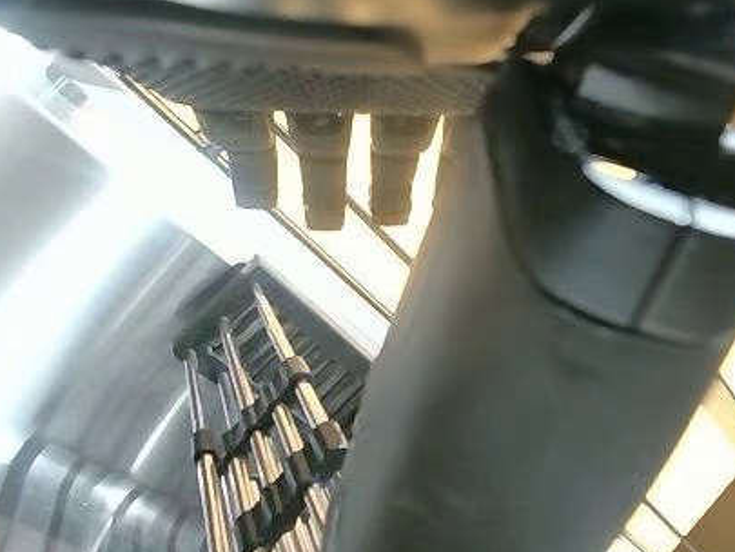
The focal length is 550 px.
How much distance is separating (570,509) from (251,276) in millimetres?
368

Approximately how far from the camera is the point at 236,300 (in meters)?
0.391

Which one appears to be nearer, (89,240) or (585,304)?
(585,304)

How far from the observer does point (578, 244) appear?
4.6 centimetres

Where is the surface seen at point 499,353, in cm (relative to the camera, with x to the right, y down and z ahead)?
(1.3, 0.8, 5.5)

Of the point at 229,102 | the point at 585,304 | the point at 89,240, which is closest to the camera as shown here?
the point at 585,304

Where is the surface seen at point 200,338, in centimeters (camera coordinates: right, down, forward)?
(-11.1, 4.2, 37.6)

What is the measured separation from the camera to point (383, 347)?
72mm

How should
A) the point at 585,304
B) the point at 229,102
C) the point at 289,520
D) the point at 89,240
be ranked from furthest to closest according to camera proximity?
the point at 89,240 → the point at 289,520 → the point at 229,102 → the point at 585,304

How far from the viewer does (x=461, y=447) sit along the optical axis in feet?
0.204

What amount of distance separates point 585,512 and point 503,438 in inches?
0.58

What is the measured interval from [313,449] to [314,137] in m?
0.155

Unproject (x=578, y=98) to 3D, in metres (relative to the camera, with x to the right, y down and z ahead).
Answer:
(0.020, -0.016, 0.050)

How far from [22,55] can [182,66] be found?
360mm

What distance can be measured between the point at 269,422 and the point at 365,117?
7.40 inches

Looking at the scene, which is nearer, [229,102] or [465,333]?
[465,333]

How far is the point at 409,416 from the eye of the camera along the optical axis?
65mm

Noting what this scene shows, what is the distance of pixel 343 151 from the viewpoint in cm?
13.3

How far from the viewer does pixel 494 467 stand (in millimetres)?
62

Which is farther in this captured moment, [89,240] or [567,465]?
[89,240]

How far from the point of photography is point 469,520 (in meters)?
0.067

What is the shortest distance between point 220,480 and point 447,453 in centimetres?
21.9

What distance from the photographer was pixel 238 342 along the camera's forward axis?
0.345 metres
